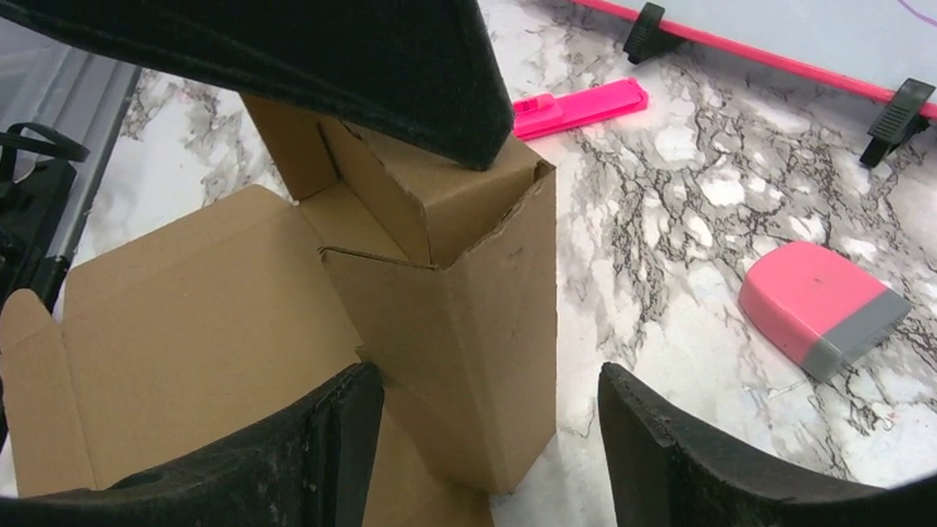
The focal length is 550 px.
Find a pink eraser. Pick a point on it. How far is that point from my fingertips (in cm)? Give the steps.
Where the fingertips would meet: at (487, 375), depth ≈ 14.9 cm
Pink eraser: at (820, 308), depth ≈ 20.9 cm
Ahead = object depth - fingertip depth = 20.9 - 14.9 = 6.0 cm
Right of the fingertips ≈ 12.6 cm
Down from the fingertips ≈ -1.8 cm
Straight-line distance = sqrt(ahead^2 + right^2 + down^2) = sqrt(6.0^2 + 12.6^2 + (-1.8)^2) = 14.1 cm
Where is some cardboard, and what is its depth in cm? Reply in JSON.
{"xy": [446, 290], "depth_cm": 10.7}
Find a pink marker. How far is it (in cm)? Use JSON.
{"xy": [549, 114], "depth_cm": 31.9}
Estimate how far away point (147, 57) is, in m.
0.075
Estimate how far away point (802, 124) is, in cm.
30.6
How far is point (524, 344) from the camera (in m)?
0.141
